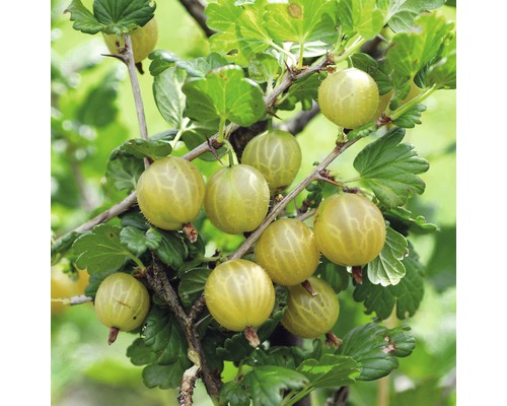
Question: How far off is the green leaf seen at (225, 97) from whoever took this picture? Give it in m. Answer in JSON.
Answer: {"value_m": 0.289}

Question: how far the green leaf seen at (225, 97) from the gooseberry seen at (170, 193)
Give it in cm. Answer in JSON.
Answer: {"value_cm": 3.1}

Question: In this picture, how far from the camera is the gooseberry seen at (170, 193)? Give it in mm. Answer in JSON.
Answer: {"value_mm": 297}

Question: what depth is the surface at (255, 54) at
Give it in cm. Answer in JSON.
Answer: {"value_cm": 31.8}

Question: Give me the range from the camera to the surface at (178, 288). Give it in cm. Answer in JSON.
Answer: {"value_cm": 31.0}

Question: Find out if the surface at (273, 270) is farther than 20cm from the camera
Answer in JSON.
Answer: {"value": true}

